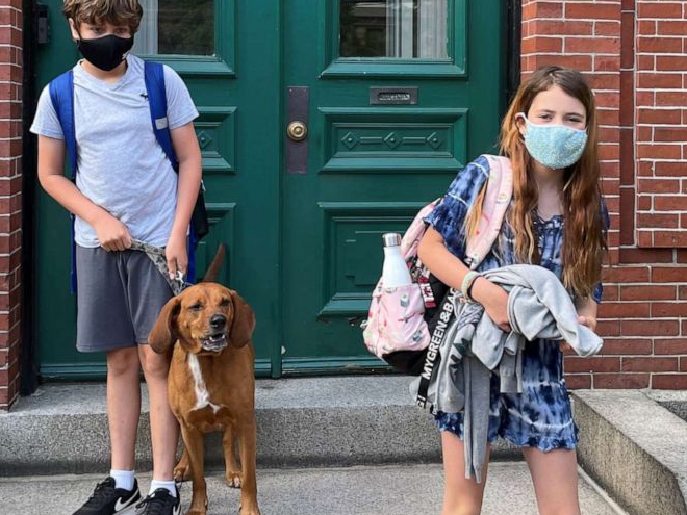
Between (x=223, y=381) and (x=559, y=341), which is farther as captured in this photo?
(x=223, y=381)

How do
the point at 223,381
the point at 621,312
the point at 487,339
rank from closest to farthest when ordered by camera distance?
the point at 487,339, the point at 223,381, the point at 621,312

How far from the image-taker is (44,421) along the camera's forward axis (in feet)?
16.7

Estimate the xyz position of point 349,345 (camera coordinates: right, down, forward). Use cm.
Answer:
(3, 45, 572)

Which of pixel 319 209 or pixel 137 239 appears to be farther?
pixel 319 209

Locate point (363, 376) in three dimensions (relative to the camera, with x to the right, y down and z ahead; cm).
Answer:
(10, 60, 573)

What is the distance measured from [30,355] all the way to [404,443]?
72.4 inches

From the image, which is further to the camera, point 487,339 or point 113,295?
point 113,295

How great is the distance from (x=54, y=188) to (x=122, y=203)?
270mm

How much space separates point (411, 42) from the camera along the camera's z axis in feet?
18.8

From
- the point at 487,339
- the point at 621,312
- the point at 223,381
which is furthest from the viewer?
the point at 621,312

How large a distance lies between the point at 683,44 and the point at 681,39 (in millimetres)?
27

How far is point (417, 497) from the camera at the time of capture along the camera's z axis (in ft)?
16.0

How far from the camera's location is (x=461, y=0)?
563cm

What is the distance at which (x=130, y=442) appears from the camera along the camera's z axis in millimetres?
4679

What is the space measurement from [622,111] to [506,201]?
2.26m

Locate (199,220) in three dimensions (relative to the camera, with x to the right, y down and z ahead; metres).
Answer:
(-0.60, -0.16, 4.72)

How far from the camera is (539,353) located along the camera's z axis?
134 inches

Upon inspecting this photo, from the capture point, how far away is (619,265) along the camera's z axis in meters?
5.42

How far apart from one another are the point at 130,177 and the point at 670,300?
105 inches

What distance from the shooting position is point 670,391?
18.0 feet

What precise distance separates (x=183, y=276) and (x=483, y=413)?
162 centimetres

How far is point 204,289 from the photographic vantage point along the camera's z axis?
430 cm
